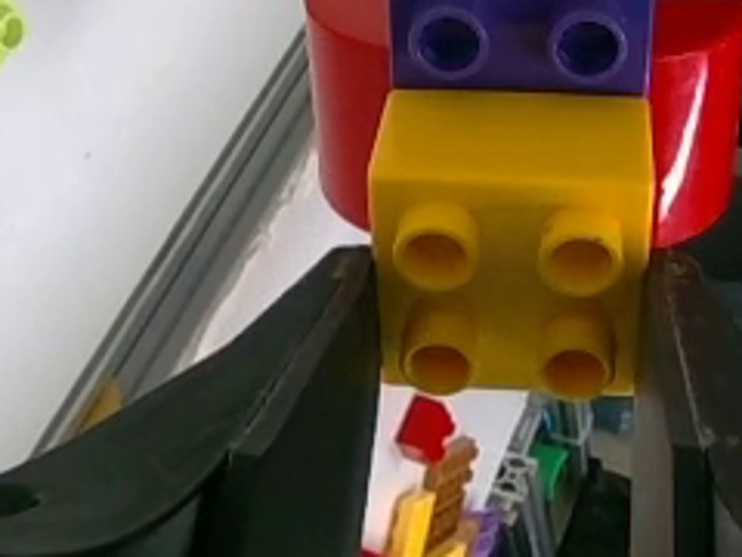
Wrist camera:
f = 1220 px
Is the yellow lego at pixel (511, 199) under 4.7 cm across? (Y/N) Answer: Y
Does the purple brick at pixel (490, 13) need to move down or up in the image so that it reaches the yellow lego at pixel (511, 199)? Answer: down
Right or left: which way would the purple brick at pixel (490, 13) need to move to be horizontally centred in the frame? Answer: left
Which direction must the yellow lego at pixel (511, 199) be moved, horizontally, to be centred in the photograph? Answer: left
